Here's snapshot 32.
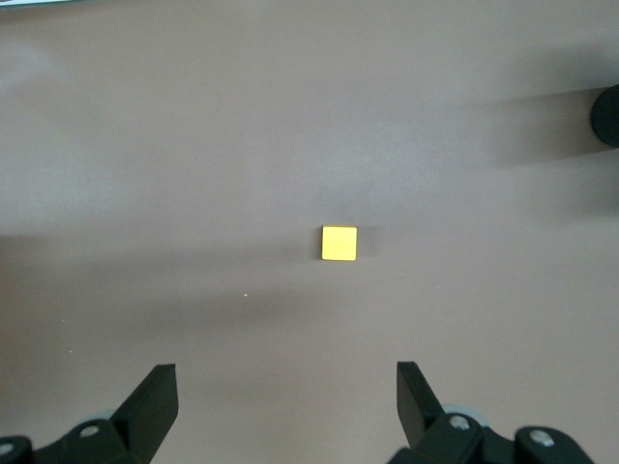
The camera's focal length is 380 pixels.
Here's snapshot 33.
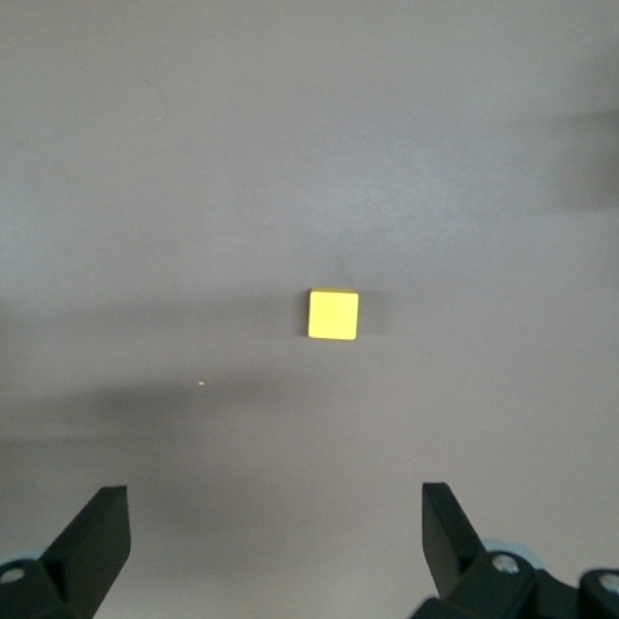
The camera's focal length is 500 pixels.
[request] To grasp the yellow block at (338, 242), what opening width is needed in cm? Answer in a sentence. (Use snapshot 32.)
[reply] The yellow block at (338, 242) has a width of 5.1 cm.
